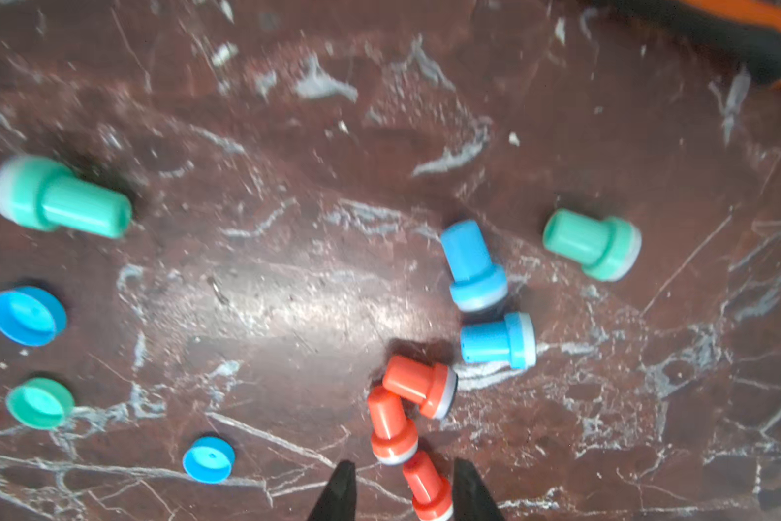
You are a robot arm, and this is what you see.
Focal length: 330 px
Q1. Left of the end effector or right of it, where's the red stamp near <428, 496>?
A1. right

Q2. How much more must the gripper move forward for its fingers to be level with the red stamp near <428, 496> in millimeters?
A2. 63

